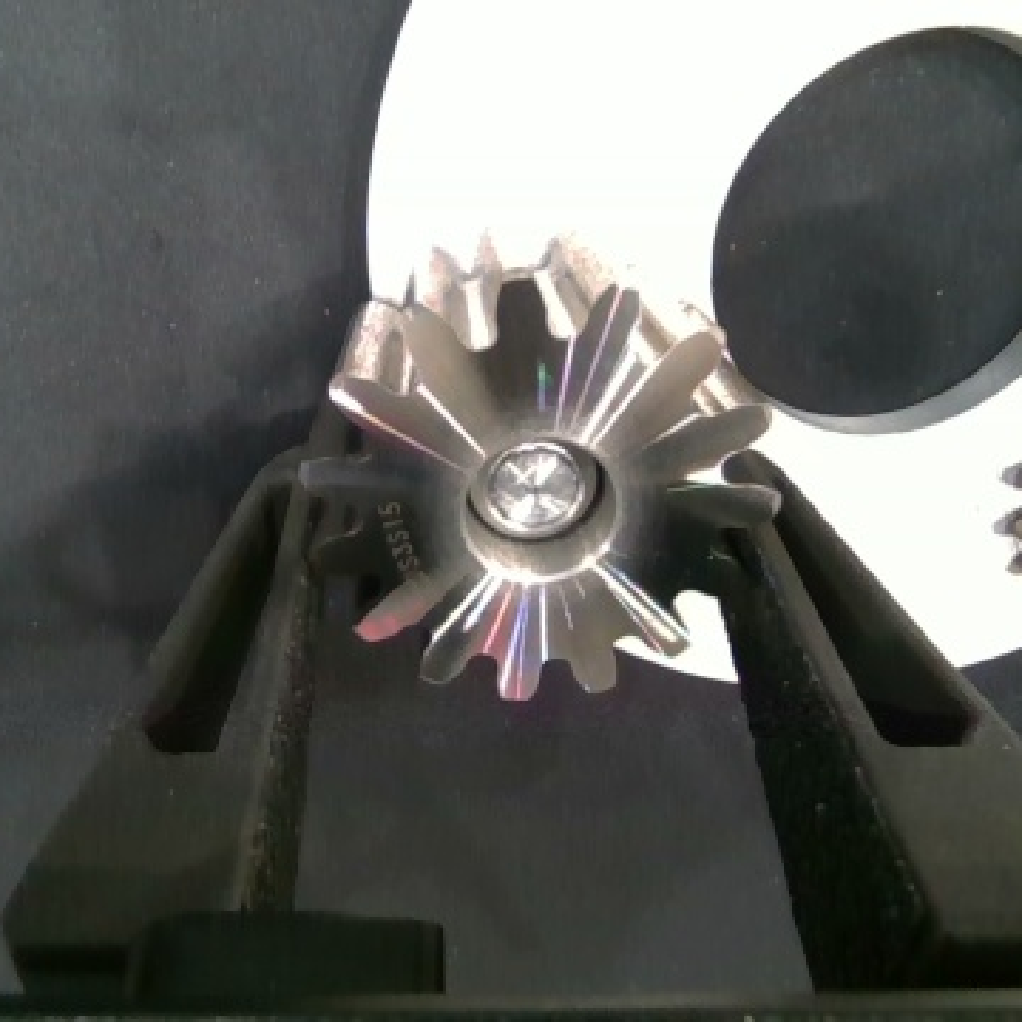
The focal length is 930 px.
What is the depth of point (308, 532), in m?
0.104
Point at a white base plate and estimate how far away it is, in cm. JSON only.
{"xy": [699, 171], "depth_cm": 11.4}
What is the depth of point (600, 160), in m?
0.112
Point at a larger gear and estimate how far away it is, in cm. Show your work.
Position in the image: (543, 509)
Opposite edges: (343, 354), (681, 574)
Size in pixels = sqrt((681 - 343)**2 + (574 - 354)**2) = 403 px
Actual size ~ 4.4 cm
Depth = focal length * actual size / size in pixels = 930 * 4.4 / 403 = 10.2 cm
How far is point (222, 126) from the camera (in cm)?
11.3
